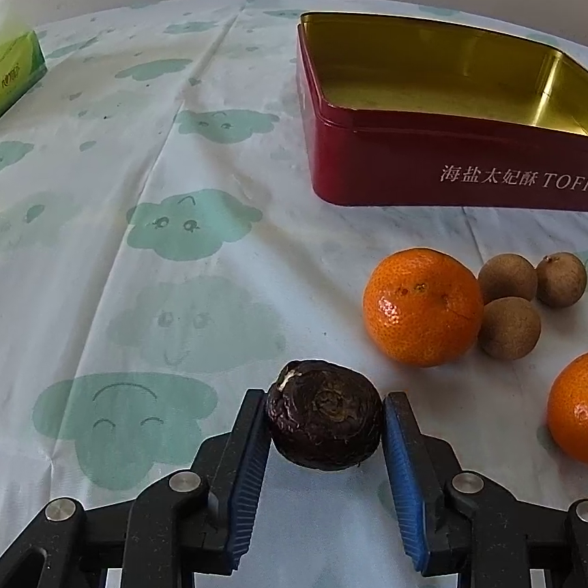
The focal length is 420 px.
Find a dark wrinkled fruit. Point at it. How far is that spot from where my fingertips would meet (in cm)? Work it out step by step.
Where the fingertips would meet: at (324, 402), depth ~ 13.1 cm
Dark wrinkled fruit: at (326, 423), depth ~ 10.3 cm
Ahead = object depth - fingertip depth = 10.3 - 13.1 = -2.8 cm
Right of the fingertips ~ 0.1 cm
Down from the fingertips ~ -0.2 cm
Straight-line distance = sqrt(ahead**2 + right**2 + down**2) = sqrt((-2.8)**2 + 0.1**2 + (-0.2)**2) = 2.8 cm
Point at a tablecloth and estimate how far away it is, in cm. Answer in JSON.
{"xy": [48, 275], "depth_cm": 16.4}
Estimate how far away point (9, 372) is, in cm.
13.3
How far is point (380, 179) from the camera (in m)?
0.188
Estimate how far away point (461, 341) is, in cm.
13.2
